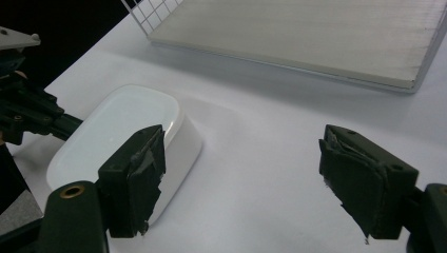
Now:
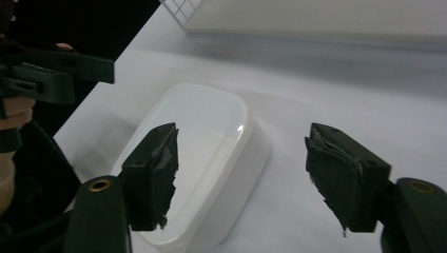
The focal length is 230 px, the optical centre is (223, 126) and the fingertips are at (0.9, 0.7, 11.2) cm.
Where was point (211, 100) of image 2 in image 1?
[154, 101]
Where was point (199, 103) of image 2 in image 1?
[144, 103]
